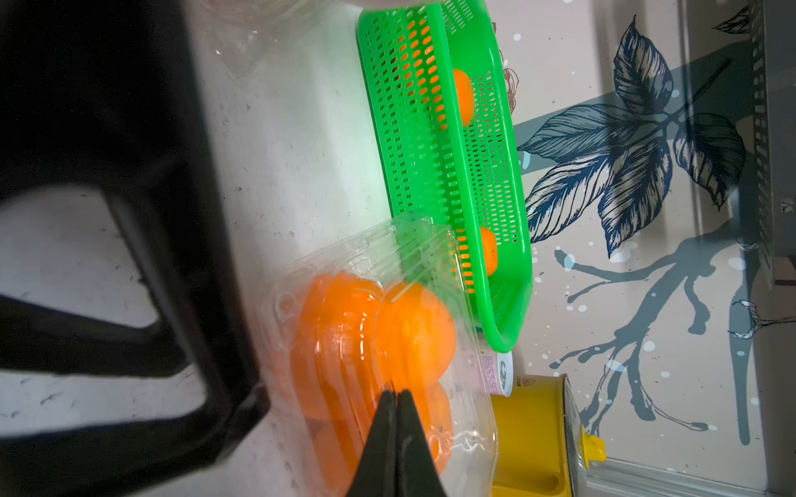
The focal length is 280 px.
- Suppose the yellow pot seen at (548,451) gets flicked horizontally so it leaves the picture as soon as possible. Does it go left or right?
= right
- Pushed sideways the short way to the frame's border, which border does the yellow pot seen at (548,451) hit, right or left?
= right
